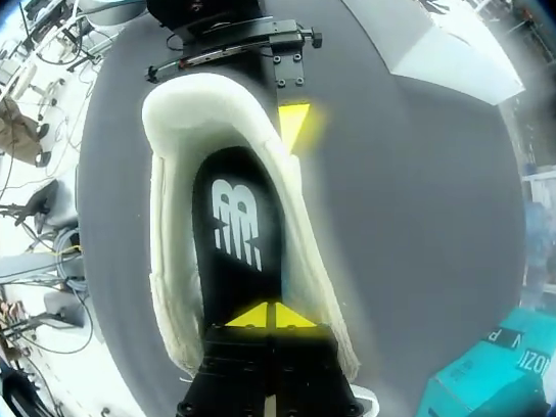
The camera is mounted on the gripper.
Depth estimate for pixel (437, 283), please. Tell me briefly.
Maybe 17.7 cm.
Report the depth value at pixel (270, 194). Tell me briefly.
Approximately 13.1 cm.
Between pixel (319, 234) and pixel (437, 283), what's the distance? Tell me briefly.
Roughly 15.3 cm in a straight line.
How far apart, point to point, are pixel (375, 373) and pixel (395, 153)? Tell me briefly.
Just about 23.3 cm.
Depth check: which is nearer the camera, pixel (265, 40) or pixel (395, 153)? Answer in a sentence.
I'd say pixel (265, 40).
